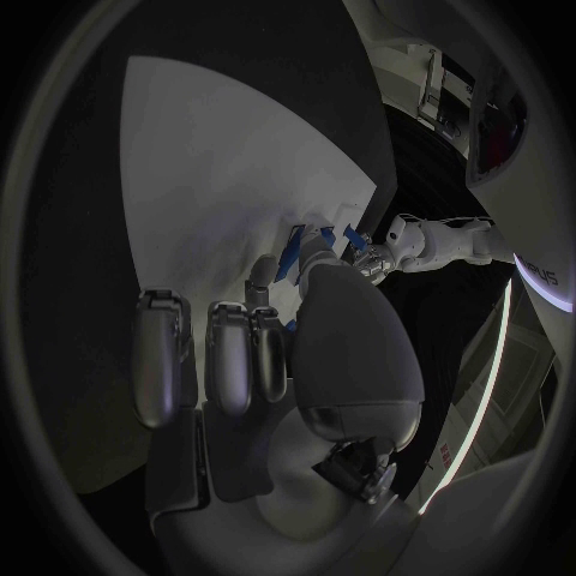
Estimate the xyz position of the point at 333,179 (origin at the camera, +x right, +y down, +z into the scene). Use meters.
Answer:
(0.054, -0.096, 0.159)

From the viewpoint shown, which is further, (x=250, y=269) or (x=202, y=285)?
(x=250, y=269)

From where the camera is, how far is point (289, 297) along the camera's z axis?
0.267m

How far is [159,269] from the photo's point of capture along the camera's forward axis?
7.6cm

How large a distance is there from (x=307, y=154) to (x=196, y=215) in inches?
3.66

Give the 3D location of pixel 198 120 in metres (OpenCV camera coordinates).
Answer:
(-0.038, -0.060, 0.050)

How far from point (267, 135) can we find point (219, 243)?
6.3 centimetres

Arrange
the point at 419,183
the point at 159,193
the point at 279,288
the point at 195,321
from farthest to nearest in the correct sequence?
the point at 419,183 → the point at 279,288 → the point at 195,321 → the point at 159,193

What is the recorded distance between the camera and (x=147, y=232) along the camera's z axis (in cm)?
6.0

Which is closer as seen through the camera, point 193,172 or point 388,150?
point 193,172

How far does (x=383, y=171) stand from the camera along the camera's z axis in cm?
27.9

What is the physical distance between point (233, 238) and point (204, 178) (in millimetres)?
43

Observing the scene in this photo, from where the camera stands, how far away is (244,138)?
0.235 feet

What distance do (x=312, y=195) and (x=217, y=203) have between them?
9.9 cm

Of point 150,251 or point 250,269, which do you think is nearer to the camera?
point 150,251

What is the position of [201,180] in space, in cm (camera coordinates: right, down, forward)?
(-4.2, -4.4, 6.9)

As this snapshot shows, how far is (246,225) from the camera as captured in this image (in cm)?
11.1

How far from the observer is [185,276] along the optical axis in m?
0.093

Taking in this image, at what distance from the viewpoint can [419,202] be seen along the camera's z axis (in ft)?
2.937

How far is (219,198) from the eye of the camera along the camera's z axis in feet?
0.272

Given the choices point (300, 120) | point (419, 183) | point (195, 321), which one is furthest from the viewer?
point (419, 183)

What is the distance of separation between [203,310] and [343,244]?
27.7 centimetres

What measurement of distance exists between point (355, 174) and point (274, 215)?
0.151 m
